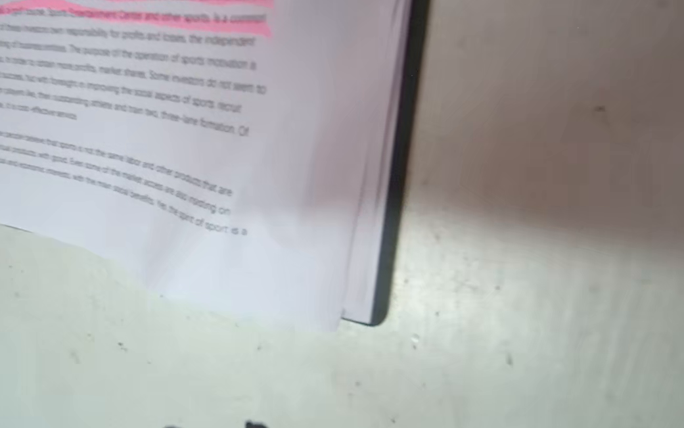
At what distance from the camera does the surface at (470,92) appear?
135 mm.
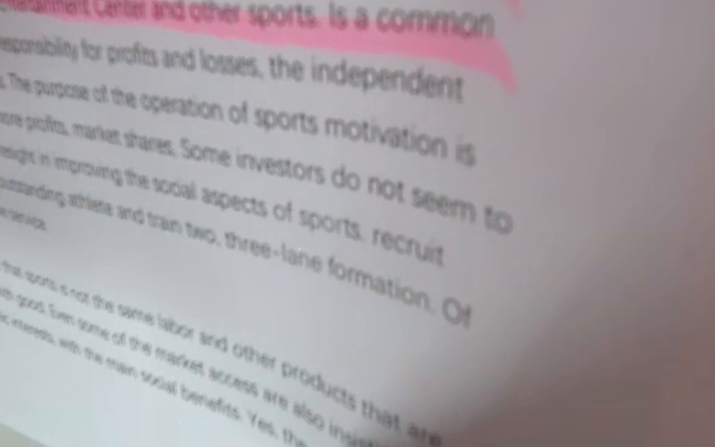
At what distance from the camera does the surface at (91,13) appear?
90 mm.
